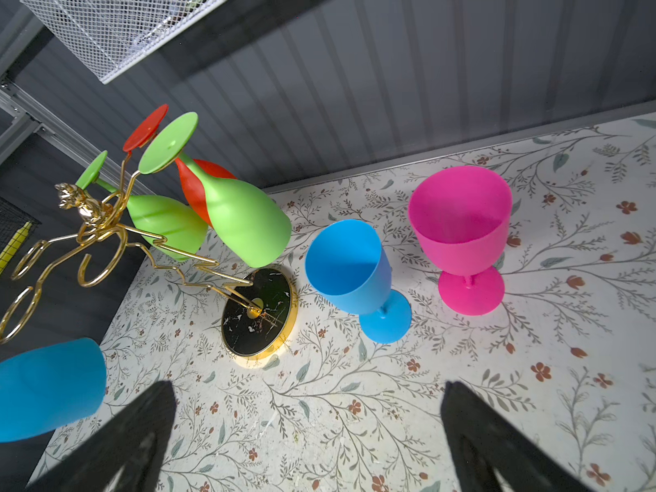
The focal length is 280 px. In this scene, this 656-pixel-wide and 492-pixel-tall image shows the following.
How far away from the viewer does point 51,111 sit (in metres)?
0.618

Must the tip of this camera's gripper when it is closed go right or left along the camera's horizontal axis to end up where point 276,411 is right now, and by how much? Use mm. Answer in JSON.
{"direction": "left", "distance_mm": 70}

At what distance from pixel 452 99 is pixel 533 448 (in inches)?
19.51

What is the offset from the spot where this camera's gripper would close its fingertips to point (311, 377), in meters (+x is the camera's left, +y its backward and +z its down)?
(0.018, -0.311, 0.132)

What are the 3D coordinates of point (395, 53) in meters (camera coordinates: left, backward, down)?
(-0.099, -0.411, -0.268)

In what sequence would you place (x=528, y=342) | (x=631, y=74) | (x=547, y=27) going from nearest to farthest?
(x=528, y=342)
(x=547, y=27)
(x=631, y=74)

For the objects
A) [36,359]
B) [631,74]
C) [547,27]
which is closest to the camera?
[36,359]

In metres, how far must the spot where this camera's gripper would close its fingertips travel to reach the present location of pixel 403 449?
0.297

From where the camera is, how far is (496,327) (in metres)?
0.344

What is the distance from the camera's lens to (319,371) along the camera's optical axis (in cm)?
40.5

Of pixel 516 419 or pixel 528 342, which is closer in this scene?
pixel 516 419

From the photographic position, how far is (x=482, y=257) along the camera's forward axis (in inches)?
10.16

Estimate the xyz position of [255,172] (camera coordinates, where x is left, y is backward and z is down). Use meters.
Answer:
(0.187, -0.685, -0.175)

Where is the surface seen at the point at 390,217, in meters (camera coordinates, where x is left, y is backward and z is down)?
(-0.105, -0.486, -0.046)

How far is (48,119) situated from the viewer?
2.030 feet

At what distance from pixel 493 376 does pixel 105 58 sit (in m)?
0.605

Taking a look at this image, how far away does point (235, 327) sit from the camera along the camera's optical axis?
1.587 ft

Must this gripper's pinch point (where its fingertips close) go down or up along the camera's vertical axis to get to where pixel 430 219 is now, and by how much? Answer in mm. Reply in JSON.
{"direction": "up", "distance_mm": 75}

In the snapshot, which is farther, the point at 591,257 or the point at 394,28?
the point at 394,28

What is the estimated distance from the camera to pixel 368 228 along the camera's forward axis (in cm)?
29.0

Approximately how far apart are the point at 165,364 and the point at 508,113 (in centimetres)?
75.6

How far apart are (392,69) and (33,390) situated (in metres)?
0.570

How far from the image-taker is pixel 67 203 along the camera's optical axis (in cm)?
25.4

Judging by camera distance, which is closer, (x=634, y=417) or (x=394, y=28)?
(x=634, y=417)

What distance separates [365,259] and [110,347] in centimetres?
69.2

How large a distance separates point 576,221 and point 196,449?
0.614m

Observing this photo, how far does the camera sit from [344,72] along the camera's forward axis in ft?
1.463
